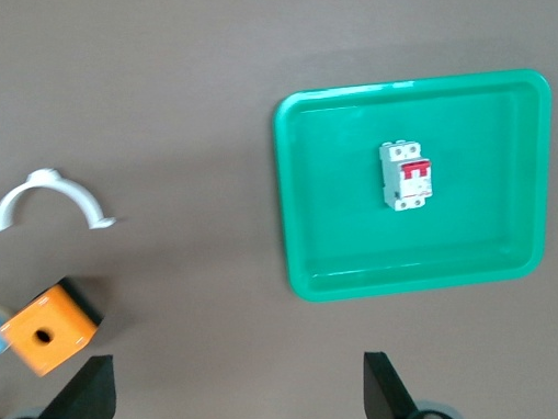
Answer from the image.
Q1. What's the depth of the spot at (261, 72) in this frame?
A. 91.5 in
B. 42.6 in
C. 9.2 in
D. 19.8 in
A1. D

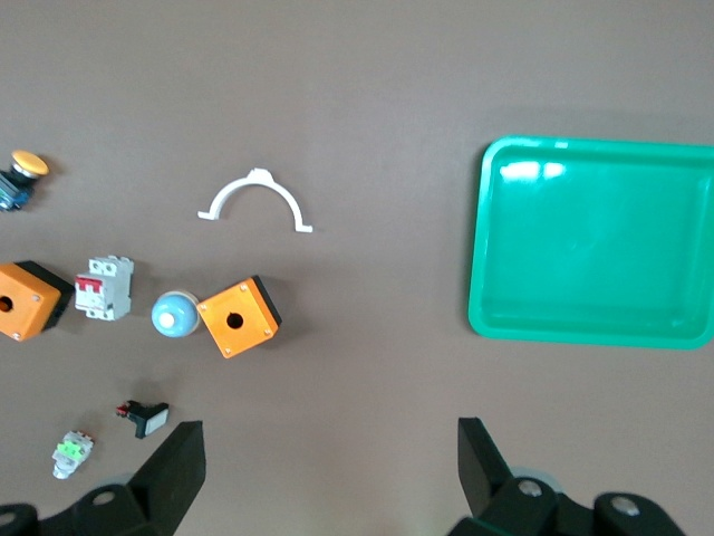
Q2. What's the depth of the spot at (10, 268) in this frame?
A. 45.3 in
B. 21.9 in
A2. B

